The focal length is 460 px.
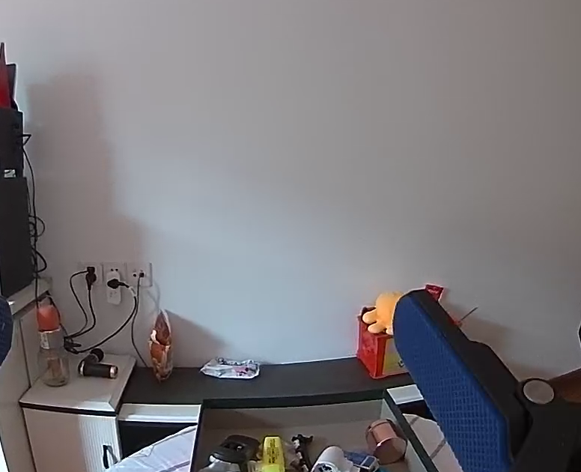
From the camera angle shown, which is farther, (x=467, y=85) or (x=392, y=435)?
(x=467, y=85)

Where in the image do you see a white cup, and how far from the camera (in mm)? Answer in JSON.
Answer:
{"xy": [328, 467], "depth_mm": 518}

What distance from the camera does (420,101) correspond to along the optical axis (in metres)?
1.634

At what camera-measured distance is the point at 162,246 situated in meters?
1.536

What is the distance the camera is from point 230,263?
5.190 feet

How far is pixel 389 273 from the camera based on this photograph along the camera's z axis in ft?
5.526

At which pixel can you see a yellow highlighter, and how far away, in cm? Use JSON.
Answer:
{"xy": [272, 459], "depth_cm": 52.3}

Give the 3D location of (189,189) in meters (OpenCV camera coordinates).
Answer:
(-0.339, -0.157, 1.528)

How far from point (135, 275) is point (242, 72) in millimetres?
798

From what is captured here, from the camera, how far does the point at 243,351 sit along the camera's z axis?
64.21 inches

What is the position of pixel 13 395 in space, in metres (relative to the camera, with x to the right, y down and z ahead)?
(-0.765, 0.500, 1.112)

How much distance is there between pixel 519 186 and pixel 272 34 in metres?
1.167

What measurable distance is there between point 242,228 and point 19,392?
0.908 meters

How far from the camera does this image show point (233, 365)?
1.572 m

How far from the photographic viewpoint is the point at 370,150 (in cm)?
161.9

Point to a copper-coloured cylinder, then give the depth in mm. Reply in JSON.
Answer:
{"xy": [388, 440], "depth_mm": 562}

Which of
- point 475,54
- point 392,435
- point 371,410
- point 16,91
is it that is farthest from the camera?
point 475,54

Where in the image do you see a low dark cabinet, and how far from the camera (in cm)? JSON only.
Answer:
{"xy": [285, 379], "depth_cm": 151.1}

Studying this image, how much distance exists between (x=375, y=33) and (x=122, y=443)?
64.28 inches

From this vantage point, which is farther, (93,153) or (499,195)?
(499,195)

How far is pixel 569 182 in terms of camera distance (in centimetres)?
179.6
